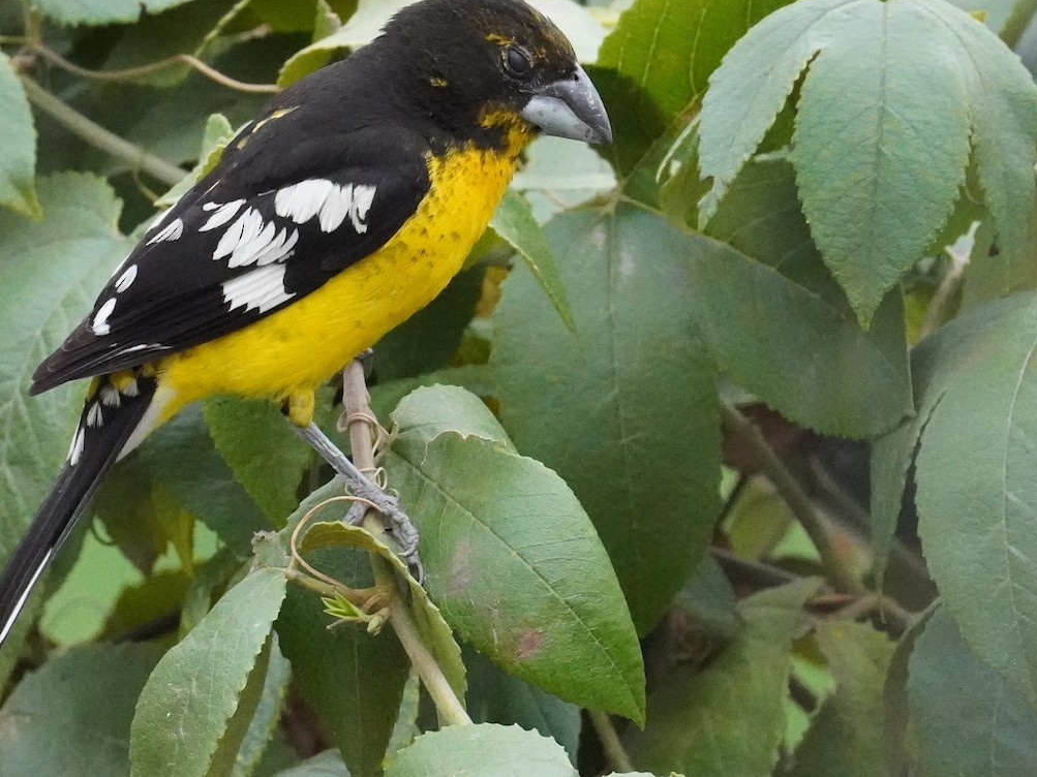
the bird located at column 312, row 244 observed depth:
552 millimeters
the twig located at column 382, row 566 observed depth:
454 millimeters
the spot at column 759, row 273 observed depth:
506 millimeters
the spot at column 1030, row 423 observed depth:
446 millimeters
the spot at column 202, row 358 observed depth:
547 millimeters
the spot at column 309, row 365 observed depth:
550 millimeters
